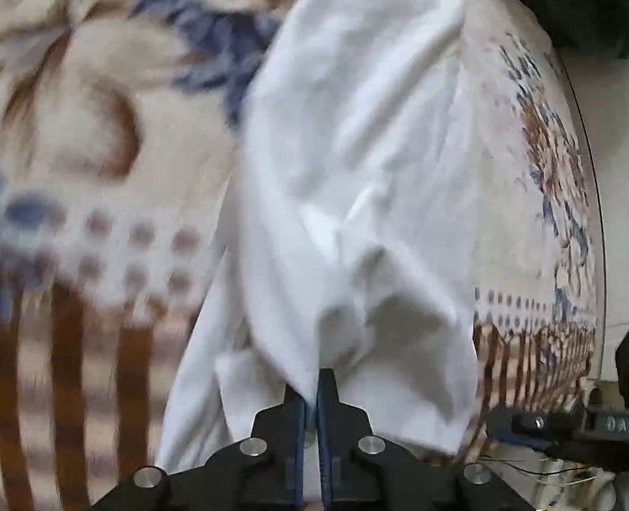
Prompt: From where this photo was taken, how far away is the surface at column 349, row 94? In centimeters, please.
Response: 19.3 cm

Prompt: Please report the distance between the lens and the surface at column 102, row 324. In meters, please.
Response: 0.121 m

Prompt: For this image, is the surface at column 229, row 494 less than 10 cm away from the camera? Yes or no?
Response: yes

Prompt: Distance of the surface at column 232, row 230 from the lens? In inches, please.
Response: 5.9 in

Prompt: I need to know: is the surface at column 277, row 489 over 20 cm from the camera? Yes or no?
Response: no

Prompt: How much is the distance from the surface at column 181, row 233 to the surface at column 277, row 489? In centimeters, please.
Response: 11.4 cm

